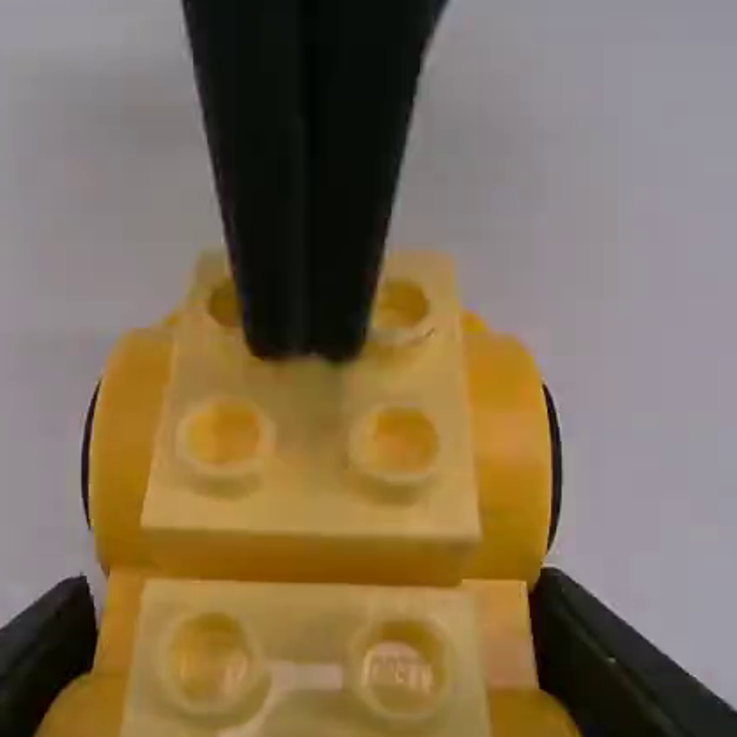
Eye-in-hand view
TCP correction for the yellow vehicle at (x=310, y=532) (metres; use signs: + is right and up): (0.000, 0.031)
